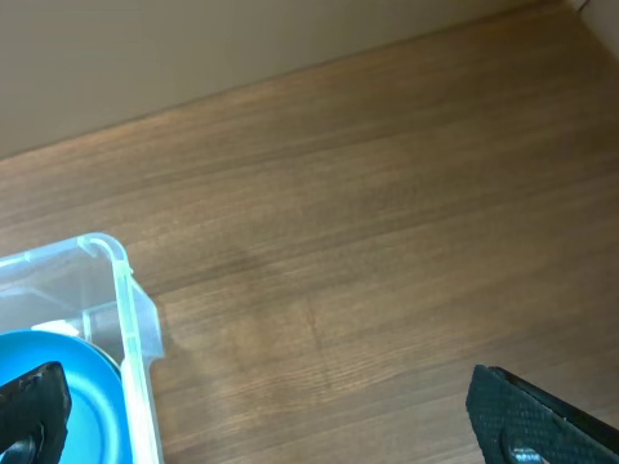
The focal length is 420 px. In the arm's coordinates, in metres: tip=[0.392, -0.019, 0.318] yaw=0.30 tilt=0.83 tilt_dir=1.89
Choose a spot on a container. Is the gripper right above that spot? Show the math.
Container: at (59, 289)
Spot straight below the gripper: (285, 400)
Error right in the picture ≈ -0.201 m
Error up in the picture ≈ 0.088 m
Picture right, in the arm's axes = (cos(yaw), sin(yaw)) = (cos(0.30), sin(0.30)) = (0.955, 0.296)
Picture up, in the arm's axes = (-sin(yaw), cos(yaw)) = (-0.296, 0.955)
Move = error right · picture right + error up · picture up = -0.201 · (0.955, 0.296) + 0.088 · (-0.296, 0.955) = (-0.218, 0.025) m
New position = tip + move = (0.392, -0.019) + (-0.218, 0.025) = (0.174, 0.006) m
Length of the move = √((-0.218)² + 0.025²) = 0.219 m
Lined up (within 0.02 m)? 0.219 ≥ 0.02, so no
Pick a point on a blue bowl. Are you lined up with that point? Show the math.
Blue bowl: at (5, 355)
Spot straight below the gripper: (285, 400)
Error right in the picture ≈ -0.249 m
Error up in the picture ≈ 0.034 m
Picture right, in the arm's axes = (cos(yaw), sin(yaw)) = (cos(0.30), sin(0.30)) = (0.955, 0.296)
Picture up, in the arm's axes = (-sin(yaw), cos(yaw)) = (-0.296, 0.955)
Move = error right · picture right + error up · picture up = -0.249 · (0.955, 0.296) + 0.034 · (-0.296, 0.955) = (-0.248, -0.041) m
New position = tip + move = (0.392, -0.019) + (-0.248, -0.041) = (0.144, -0.060) m
Length of the move = √((-0.248)² + (-0.041)²) = 0.251 m
Lined up (within 0.02 m)? 0.251 ≥ 0.02, so no
